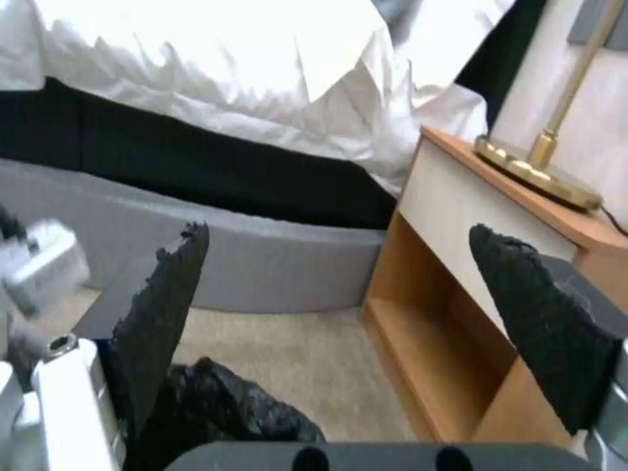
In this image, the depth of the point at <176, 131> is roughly 60.6 centimeters.
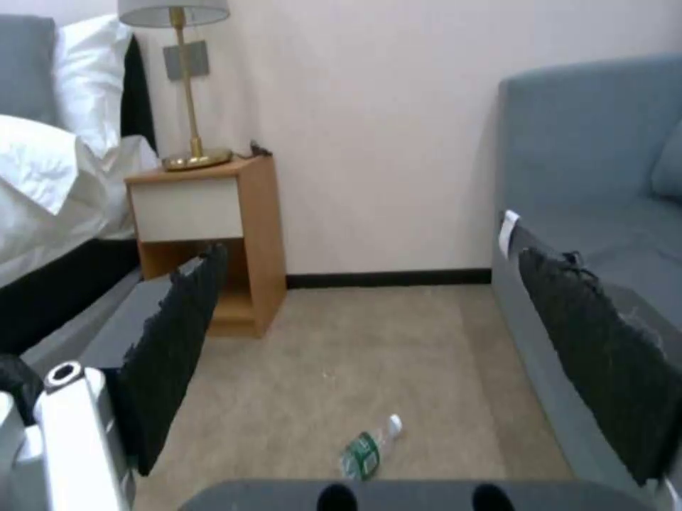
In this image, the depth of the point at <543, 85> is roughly 102.4 centimeters.
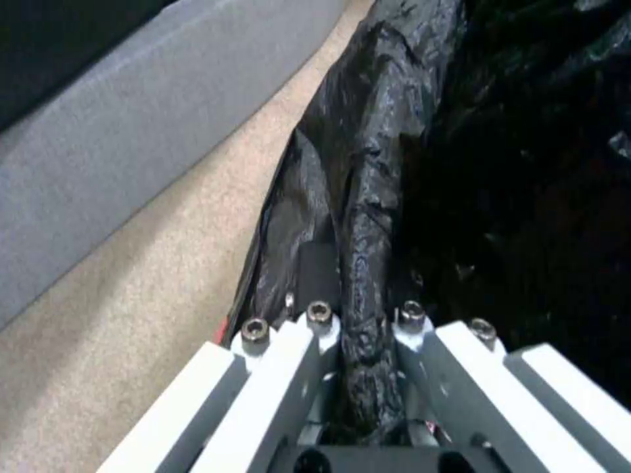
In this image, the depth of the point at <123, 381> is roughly 38.8 centimeters.
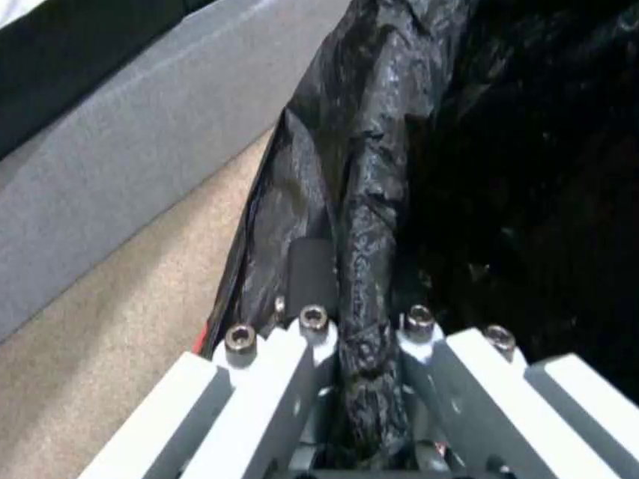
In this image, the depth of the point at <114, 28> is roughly 37.3 centimeters.
